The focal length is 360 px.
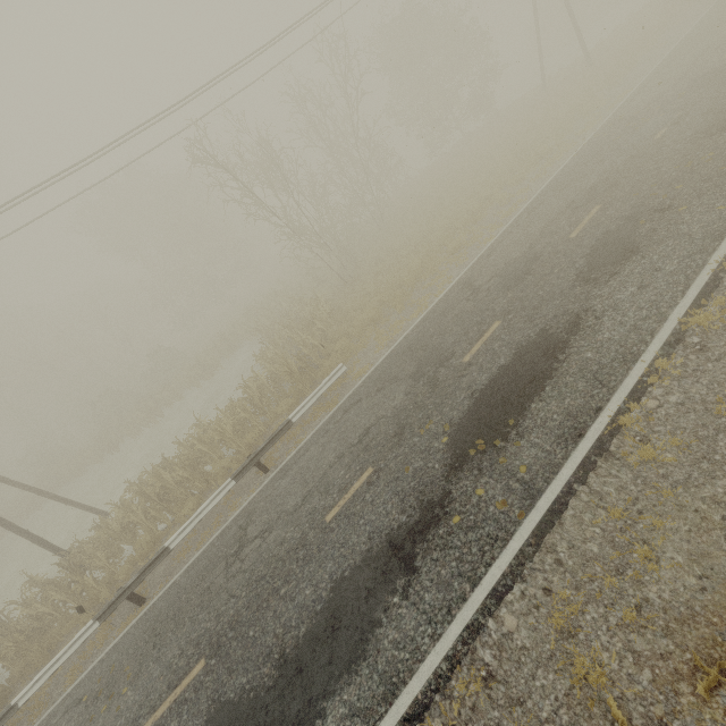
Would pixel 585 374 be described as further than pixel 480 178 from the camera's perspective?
No

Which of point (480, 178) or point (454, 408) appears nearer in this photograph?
point (454, 408)

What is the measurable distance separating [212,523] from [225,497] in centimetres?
85

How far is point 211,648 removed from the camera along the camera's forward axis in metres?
7.50

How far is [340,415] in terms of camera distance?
1126cm

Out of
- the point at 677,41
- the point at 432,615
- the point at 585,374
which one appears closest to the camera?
the point at 432,615

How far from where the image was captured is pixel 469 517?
20.4ft

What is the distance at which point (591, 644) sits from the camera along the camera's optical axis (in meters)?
4.35

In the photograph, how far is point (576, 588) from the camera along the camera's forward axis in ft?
15.8

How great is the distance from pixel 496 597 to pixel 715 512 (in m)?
2.99

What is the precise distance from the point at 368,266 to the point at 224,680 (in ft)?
62.4

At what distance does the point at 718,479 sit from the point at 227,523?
36.4 feet

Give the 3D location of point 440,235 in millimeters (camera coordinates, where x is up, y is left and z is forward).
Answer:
(5944, -3619, 16906)

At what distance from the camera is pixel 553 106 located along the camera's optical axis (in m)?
21.8

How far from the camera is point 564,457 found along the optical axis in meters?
6.03

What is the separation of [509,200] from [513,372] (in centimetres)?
1149

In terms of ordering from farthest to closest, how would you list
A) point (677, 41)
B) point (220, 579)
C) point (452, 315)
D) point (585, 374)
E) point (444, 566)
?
point (677, 41) → point (452, 315) → point (220, 579) → point (585, 374) → point (444, 566)

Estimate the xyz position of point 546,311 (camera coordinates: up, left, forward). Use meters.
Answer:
(1.25, -4.45, 8.82)

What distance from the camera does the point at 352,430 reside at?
10.2 m

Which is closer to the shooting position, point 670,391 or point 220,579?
point 670,391

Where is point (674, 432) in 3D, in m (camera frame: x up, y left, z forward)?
(-1.05, -4.68, 5.46)
